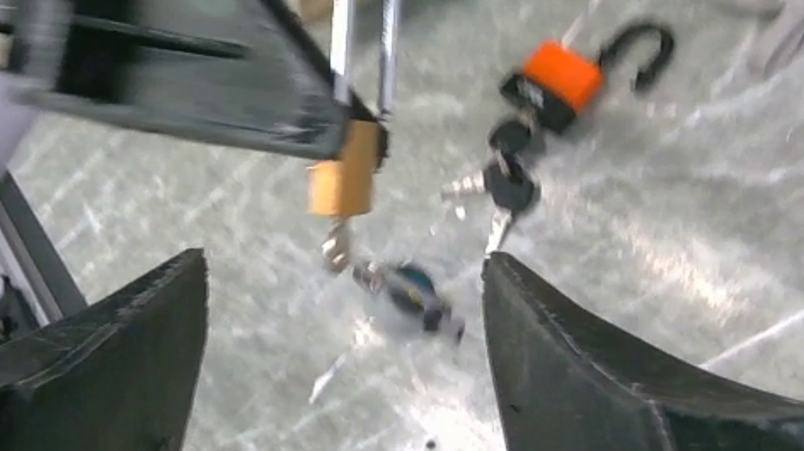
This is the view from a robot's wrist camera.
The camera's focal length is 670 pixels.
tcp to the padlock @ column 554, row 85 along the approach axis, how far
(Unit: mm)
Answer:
202 millimetres more.
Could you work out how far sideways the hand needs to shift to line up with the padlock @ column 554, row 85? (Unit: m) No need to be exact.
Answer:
It's 0.11 metres right.
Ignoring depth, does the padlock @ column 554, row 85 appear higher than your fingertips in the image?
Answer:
Yes.
